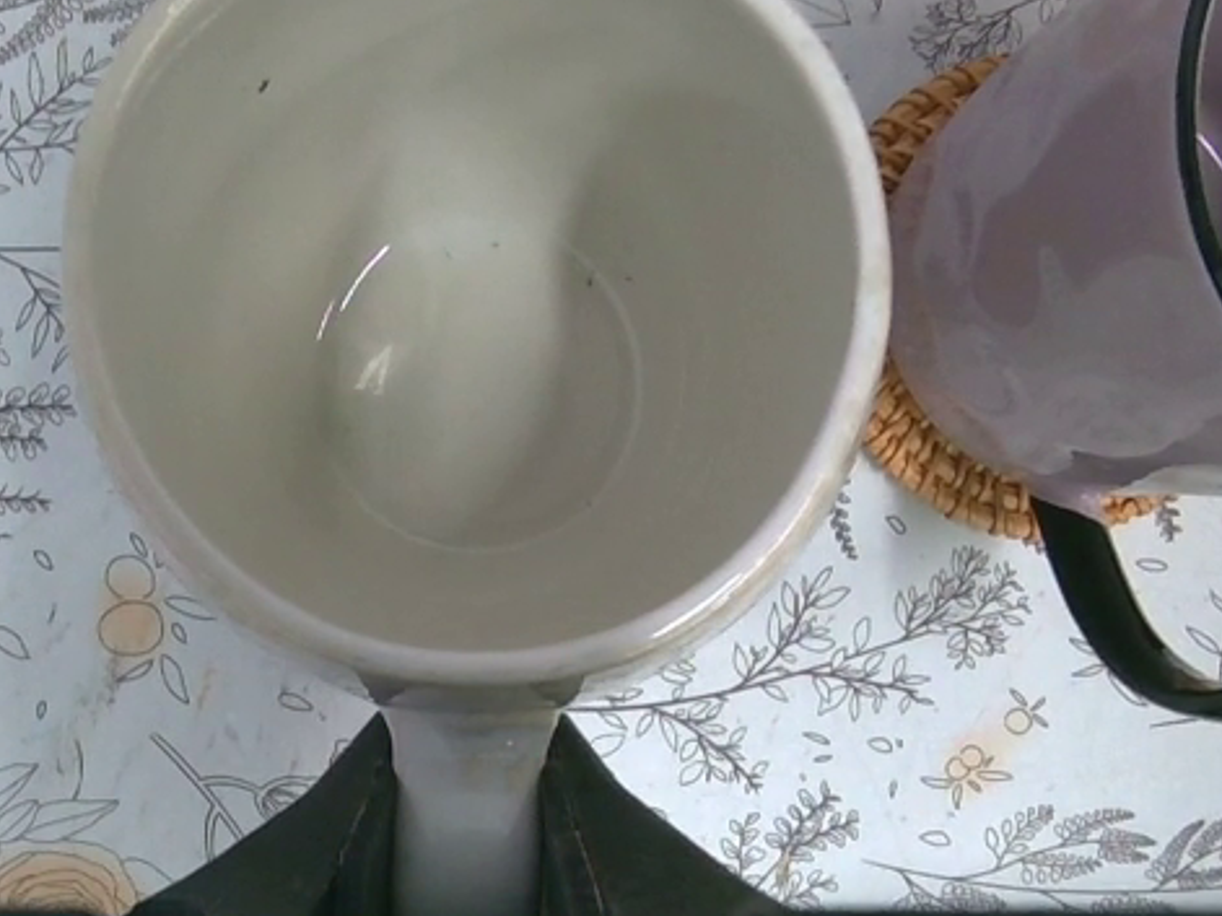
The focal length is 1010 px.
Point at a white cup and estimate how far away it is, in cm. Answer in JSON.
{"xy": [478, 271], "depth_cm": 14.5}
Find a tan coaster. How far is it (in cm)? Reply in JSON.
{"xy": [969, 491], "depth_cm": 20.4}
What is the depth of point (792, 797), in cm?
20.9
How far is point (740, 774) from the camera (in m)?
0.208
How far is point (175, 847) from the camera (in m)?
0.200
